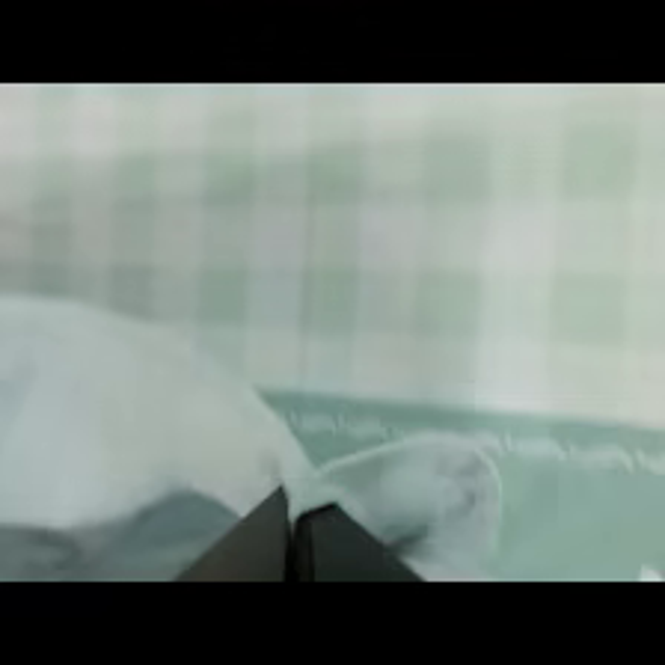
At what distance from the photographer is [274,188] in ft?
1.52

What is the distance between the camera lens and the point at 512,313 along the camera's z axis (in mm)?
408

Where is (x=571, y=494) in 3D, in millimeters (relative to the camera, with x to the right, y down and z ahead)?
(165, 73, 397)

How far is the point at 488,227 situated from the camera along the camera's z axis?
0.41 meters

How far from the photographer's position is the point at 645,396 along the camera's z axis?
381mm

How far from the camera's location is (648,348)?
38.0 centimetres

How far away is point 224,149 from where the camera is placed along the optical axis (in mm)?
479

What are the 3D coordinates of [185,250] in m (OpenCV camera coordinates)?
(-0.075, -0.086, 0.492)

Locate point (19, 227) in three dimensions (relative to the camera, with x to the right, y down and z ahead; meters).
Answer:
(-0.217, -0.115, 0.550)

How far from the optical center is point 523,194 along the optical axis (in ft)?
1.32

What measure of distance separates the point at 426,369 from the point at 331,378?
64 mm

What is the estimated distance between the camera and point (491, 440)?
1.358 ft

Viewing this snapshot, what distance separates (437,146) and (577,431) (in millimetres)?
192

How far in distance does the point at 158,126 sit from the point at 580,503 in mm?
382

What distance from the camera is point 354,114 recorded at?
44.3 centimetres

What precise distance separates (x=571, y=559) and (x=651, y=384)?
11.0 centimetres

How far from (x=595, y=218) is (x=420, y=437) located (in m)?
0.16

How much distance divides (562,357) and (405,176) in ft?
0.48
